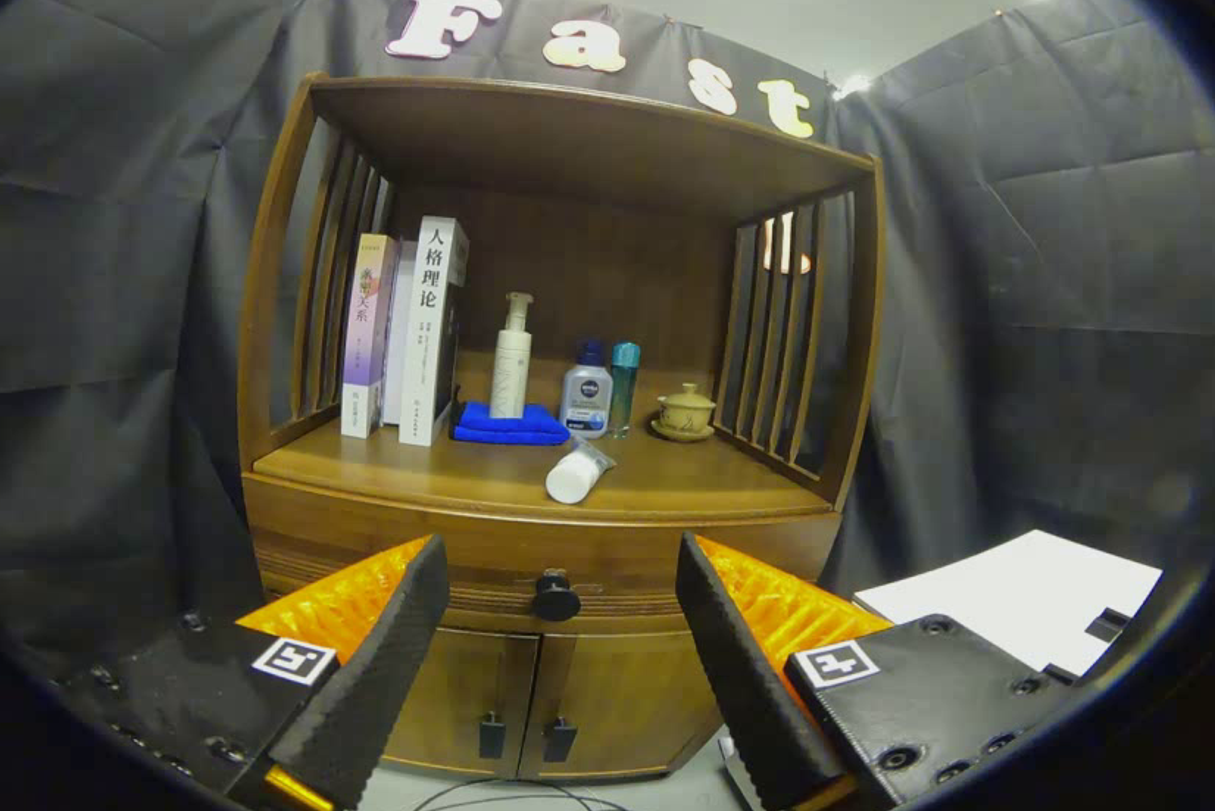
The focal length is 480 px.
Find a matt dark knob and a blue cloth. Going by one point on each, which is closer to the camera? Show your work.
Matt dark knob: at (555, 604), depth ≈ 31.5 cm
Blue cloth: at (536, 427), depth ≈ 54.7 cm
Depths: 31.5 < 54.7
Answer: matt dark knob
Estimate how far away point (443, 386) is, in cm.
52.6
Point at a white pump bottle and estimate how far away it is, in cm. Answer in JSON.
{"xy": [515, 343], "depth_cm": 58.9}
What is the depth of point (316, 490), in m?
0.327
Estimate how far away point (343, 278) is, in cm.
50.2
